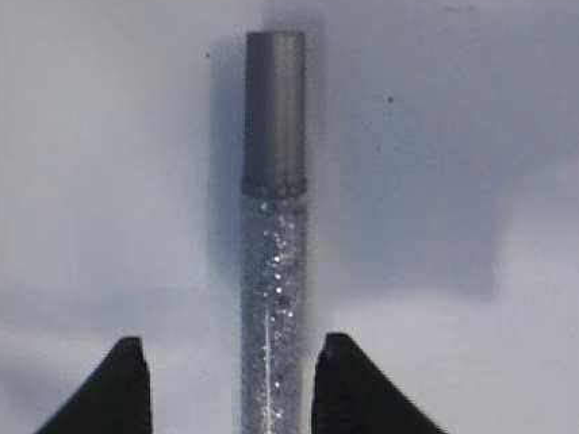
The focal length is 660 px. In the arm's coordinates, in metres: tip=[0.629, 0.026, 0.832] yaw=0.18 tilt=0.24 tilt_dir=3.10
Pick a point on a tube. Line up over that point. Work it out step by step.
Tube: pixel (271, 323)
Where the gripper would land: (249, 299)
Error right in the picture: about 0.005 m
Error up in the picture: about -0.005 m
Picture right, in the arm's axes = (cos(yaw), sin(yaw)) = (cos(0.18), sin(0.18)) = (0.984, 0.179)
Picture up, in the arm's axes = (-sin(yaw), cos(yaw)) = (-0.179, 0.984)
Move = error right * picture right + error up * picture up = 0.005 * (0.984, 0.179) + (-0.005) * (-0.179, 0.984) = (0.006, -0.004) m
Goal = tip + move = (0.629, 0.026) + (0.006, -0.004) = (0.635, 0.022) m
Distance to move = sqrt(0.006^2 + (-0.004)^2) = 0.007 m
Lined up already (within 0.02 m)? 0.007 < 0.02, so yes
